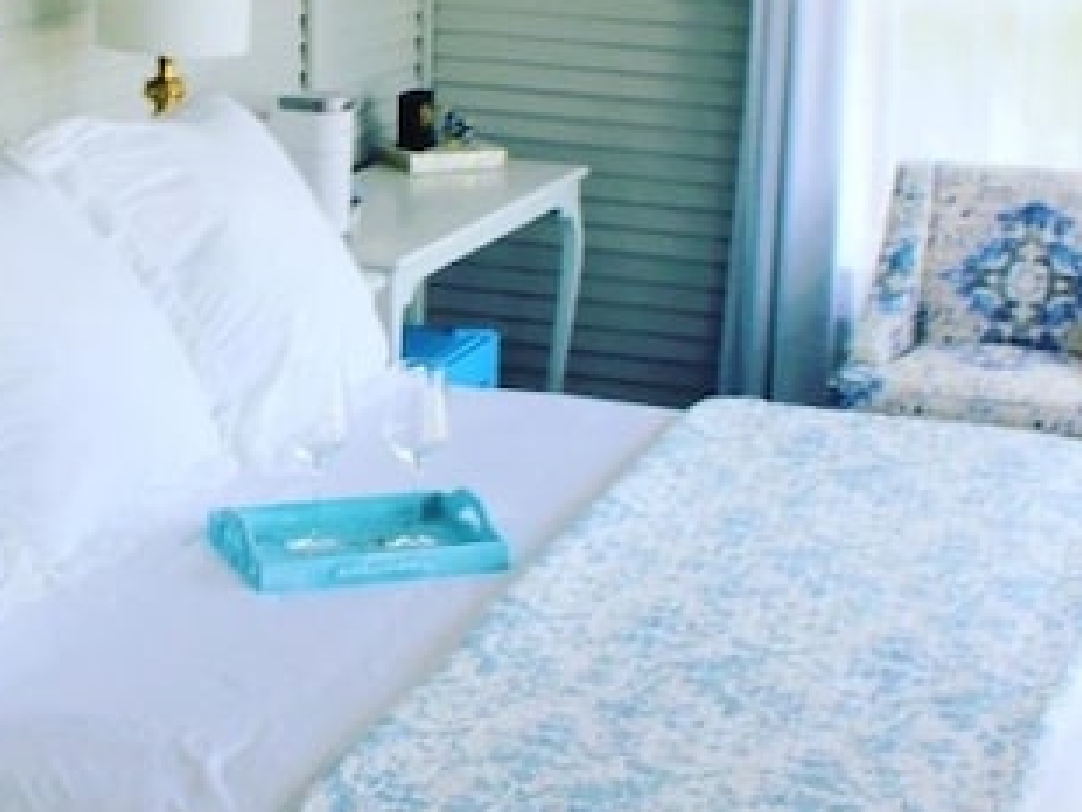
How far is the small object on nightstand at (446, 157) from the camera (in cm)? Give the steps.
Edge pixels: (388, 160), (508, 153)
Real span ≈ 26.3 cm
Span in the image = √((508 - 388)² + (160 - 153)²) = 120 px
Focal length ≈ 2790 px
Distance = focal length · real span / span in the image = 2790 · 26.3 / 120 = 611.5 cm
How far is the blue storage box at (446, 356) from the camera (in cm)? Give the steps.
Edge pixels: (401, 355), (501, 358)
Real span ≈ 20.3 cm
Span in the image = √((501 - 401)² + (358 - 355)²) = 100 px
Distance = focal length · real span / span in the image = 2790 · 20.3 / 100 = 566.4 cm
